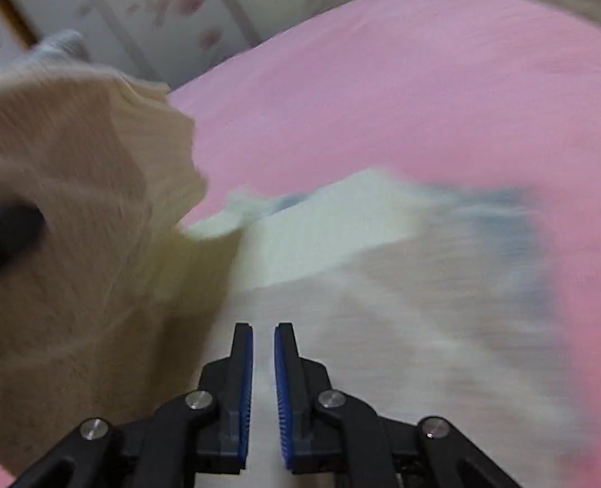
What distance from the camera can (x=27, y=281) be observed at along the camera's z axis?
10.2 centimetres

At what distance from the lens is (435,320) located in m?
0.156

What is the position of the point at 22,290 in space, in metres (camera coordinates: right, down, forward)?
(-0.108, 0.019, 0.100)

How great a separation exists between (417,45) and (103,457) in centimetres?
54.5

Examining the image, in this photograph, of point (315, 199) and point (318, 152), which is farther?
point (318, 152)

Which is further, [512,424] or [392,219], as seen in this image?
[392,219]

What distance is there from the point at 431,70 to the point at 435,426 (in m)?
0.396

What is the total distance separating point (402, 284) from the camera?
0.181 m

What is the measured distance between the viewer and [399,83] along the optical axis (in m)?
0.360

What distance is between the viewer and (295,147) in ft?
1.182

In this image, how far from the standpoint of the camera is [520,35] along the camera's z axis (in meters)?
0.311

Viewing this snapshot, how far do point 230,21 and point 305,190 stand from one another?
192.6cm

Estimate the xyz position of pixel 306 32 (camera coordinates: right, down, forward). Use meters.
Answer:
(0.036, -0.649, 0.903)

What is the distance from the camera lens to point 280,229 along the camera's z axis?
26.1cm

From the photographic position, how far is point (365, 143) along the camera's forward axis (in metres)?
0.303

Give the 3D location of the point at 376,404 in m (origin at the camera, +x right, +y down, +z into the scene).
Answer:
(0.036, 0.072, 0.138)

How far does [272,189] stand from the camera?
0.317 meters

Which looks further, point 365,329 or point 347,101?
point 347,101

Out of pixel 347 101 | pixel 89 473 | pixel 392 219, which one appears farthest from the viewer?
pixel 347 101

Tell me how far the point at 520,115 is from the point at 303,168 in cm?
20.9

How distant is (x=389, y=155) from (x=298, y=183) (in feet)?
0.281

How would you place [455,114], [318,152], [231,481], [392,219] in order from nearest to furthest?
[231,481], [392,219], [455,114], [318,152]

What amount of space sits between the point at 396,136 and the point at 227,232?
17.4 centimetres
